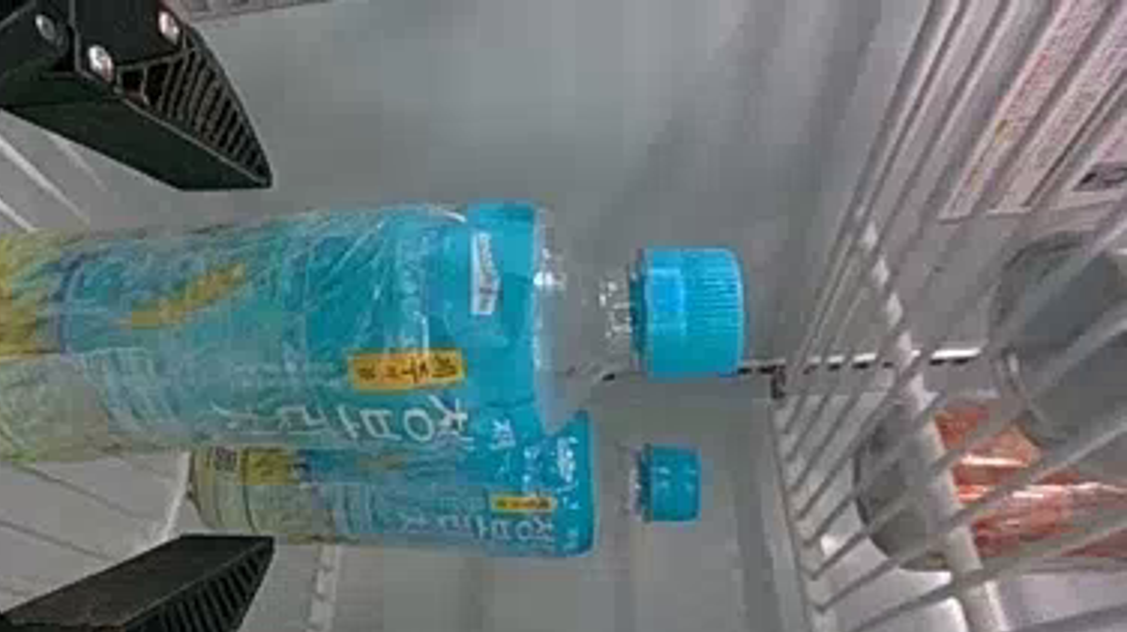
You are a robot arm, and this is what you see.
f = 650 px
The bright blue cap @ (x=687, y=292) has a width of 2.3cm.
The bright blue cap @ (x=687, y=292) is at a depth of 14.3cm.
